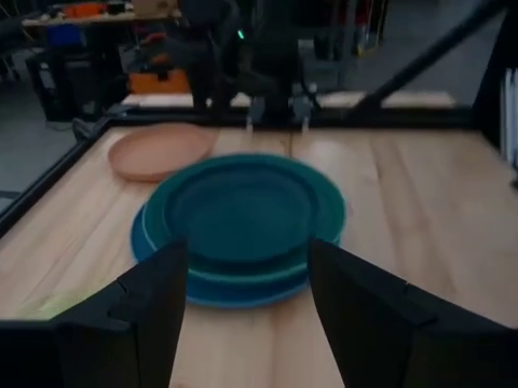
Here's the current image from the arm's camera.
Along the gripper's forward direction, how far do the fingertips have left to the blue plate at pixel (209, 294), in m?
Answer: 0.212
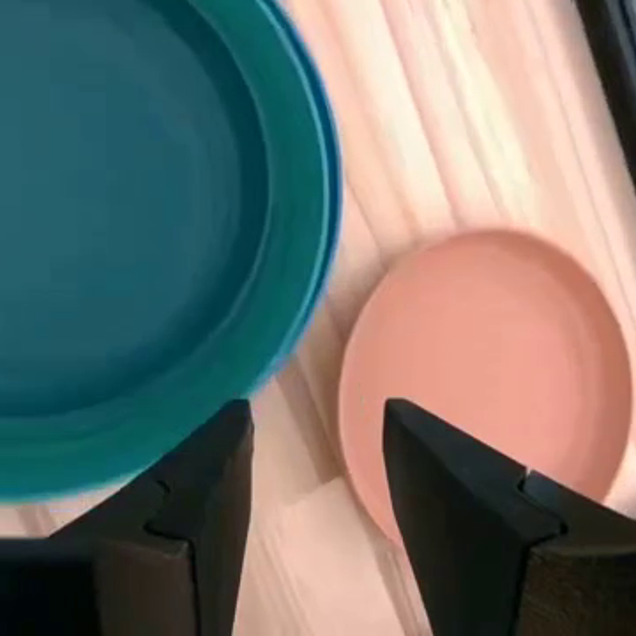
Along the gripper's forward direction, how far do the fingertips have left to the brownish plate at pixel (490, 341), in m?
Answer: 0.205
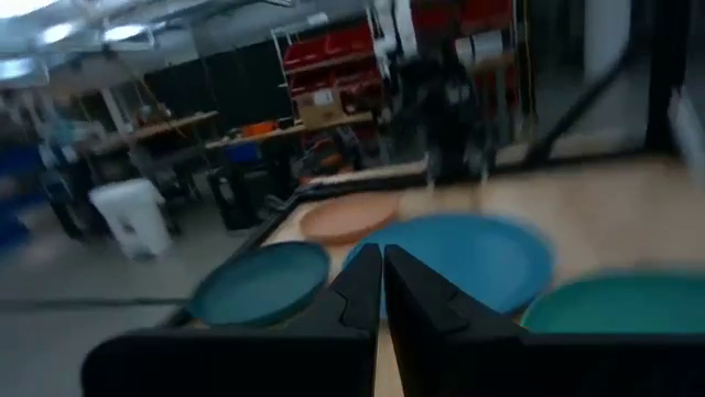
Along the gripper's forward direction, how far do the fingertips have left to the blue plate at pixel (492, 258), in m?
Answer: 0.325
